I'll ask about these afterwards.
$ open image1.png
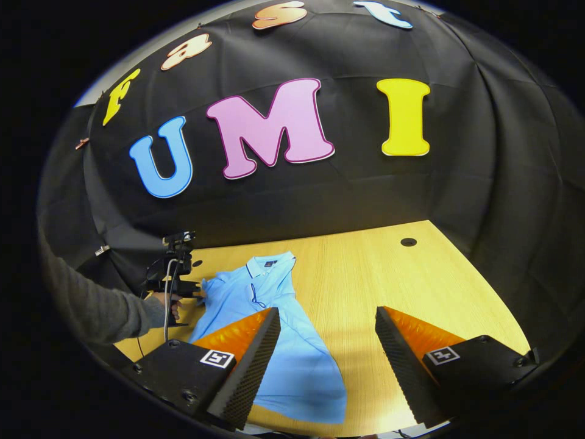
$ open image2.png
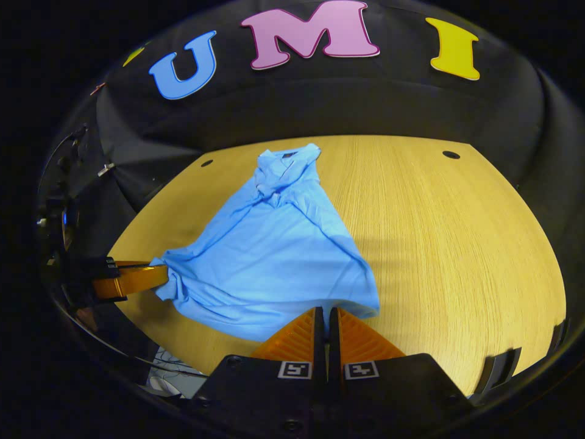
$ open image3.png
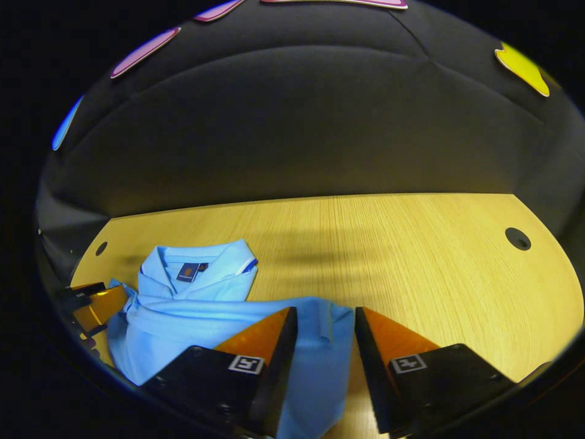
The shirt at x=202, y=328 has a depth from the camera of 14.5 cm.
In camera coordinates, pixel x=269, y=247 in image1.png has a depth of 75.5 cm.
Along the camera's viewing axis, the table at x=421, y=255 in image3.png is 18.2 cm out.
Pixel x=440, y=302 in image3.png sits 13.3 cm from the camera.
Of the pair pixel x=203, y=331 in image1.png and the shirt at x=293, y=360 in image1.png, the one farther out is pixel x=203, y=331 in image1.png.
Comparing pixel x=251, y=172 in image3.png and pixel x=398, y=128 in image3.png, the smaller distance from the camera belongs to pixel x=398, y=128 in image3.png.
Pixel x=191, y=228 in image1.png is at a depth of 75.9 cm.
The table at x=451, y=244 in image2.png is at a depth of 19.5 cm.
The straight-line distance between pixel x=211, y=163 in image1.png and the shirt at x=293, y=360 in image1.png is 66.3 cm.
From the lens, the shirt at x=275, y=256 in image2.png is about 25.9 cm away.
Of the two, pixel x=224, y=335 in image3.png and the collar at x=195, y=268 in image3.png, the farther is the collar at x=195, y=268 in image3.png.
